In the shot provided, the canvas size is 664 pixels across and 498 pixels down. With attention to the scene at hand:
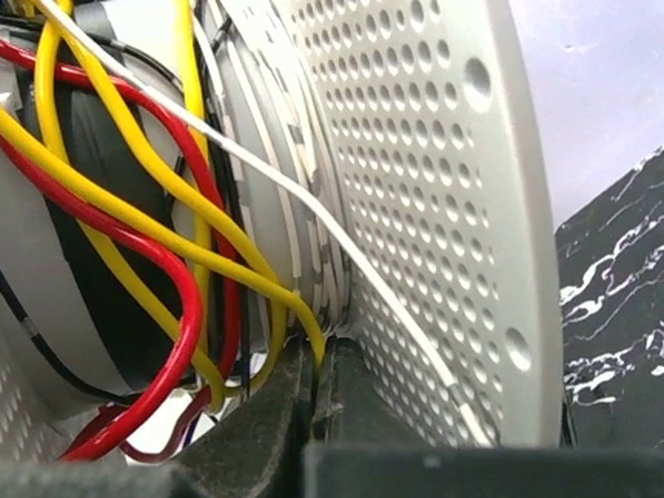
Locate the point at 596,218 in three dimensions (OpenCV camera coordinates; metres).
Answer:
(0.267, -0.031, 0.663)

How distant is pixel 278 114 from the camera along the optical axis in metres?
0.137

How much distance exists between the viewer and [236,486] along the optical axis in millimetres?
68

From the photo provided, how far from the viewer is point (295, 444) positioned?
3.45 inches

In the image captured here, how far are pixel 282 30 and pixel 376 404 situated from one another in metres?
0.077

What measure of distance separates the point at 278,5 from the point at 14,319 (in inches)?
3.34

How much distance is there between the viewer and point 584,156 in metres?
0.716

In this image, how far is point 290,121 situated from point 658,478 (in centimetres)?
11.3

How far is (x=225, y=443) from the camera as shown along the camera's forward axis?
0.084m

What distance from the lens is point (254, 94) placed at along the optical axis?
0.138m

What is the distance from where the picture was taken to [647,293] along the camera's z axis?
525mm

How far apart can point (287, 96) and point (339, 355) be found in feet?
0.171

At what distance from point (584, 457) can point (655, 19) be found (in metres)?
0.716

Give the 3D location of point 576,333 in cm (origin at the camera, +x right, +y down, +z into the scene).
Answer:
(21.1, 7.3, 56.4)

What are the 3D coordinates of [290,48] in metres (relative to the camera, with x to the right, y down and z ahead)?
(-0.008, -0.040, 0.134)

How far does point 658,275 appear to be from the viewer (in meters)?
0.528

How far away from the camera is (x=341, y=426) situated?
90mm
